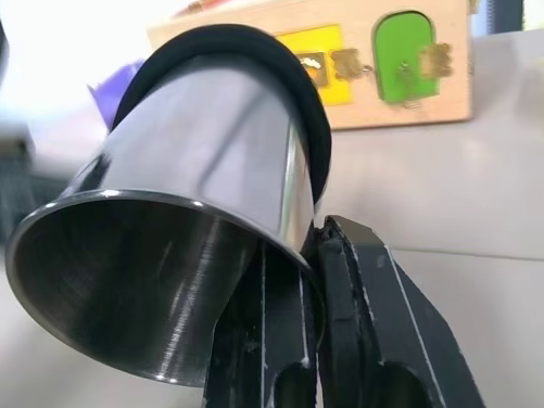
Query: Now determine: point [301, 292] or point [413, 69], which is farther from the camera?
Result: point [413, 69]
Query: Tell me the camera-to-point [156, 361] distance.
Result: 10.1 centimetres
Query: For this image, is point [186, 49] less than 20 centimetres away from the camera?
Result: yes
